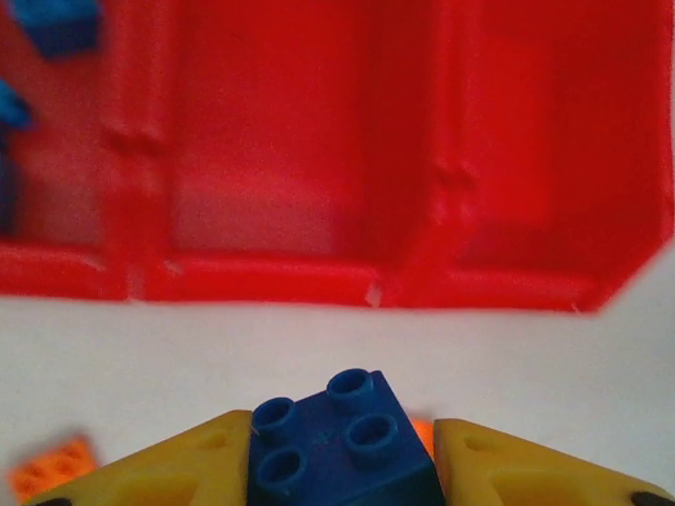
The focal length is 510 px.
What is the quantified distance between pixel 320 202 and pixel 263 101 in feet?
0.19

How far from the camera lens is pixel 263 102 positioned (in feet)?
0.86

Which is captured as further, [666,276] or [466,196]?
[666,276]

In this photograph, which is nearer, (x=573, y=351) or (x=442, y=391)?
(x=442, y=391)

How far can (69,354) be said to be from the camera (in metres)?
0.23

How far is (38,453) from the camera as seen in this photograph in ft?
0.75

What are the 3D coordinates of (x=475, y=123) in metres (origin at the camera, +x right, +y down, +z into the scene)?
(0.057, -0.054, 0.209)

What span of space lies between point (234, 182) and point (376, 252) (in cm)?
7.9

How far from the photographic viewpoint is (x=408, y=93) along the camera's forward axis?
8.96 inches

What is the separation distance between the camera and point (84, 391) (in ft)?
0.77

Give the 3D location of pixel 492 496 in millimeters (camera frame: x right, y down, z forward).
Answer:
(20, 31, 63)

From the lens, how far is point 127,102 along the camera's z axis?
17.2 centimetres

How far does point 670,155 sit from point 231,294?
0.22 meters

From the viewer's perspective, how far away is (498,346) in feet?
0.98

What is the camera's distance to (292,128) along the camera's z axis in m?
0.27

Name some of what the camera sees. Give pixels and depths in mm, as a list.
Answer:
- red tray (302, 279): 223 mm
- blue brick (338, 464): 84 mm

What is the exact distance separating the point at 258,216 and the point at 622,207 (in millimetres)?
187
